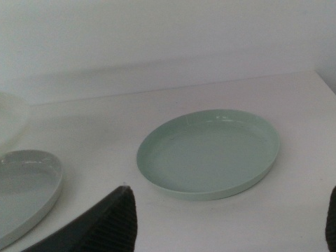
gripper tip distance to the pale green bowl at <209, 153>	31cm
